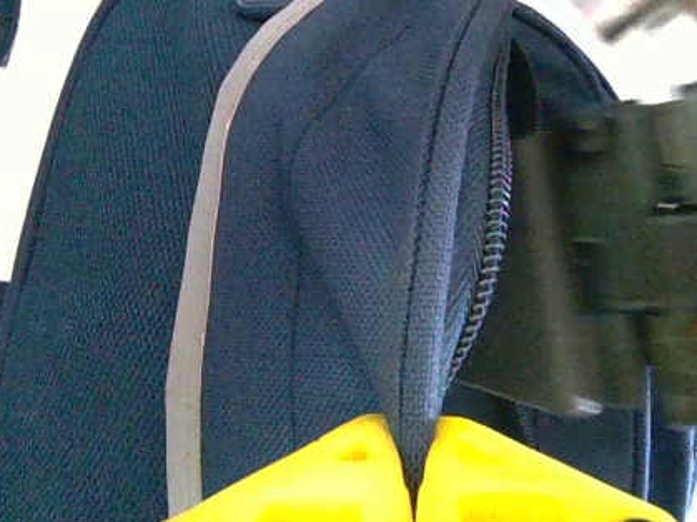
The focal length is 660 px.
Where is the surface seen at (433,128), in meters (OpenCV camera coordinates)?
(0.013, -0.021, 0.100)

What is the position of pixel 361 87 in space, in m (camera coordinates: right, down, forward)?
(0.003, -0.034, 0.127)

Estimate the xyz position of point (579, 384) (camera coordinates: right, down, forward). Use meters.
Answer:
(0.048, 0.026, 0.135)

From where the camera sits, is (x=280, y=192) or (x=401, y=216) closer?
(x=401, y=216)

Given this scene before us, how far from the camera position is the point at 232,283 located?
0.141m

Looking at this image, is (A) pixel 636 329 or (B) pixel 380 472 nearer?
(B) pixel 380 472

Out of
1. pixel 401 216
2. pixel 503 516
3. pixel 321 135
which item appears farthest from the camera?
pixel 321 135

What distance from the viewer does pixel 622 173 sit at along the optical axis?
0.419 feet

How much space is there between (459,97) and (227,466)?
0.085 meters

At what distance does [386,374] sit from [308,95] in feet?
0.221

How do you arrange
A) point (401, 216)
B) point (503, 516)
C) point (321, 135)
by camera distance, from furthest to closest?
point (321, 135) → point (401, 216) → point (503, 516)

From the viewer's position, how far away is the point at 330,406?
12.2 cm

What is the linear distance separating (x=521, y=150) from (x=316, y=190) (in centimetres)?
4.7

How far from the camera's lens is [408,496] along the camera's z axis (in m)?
0.072

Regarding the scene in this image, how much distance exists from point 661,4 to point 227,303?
0.408ft

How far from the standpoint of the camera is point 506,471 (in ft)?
0.247

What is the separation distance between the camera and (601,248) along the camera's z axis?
5.21 inches

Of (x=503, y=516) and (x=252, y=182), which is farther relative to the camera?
(x=252, y=182)

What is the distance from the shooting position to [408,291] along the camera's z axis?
93 mm

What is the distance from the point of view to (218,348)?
0.460 ft

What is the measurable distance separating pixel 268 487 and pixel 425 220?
0.042 m

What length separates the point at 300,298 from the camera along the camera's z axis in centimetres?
13.1
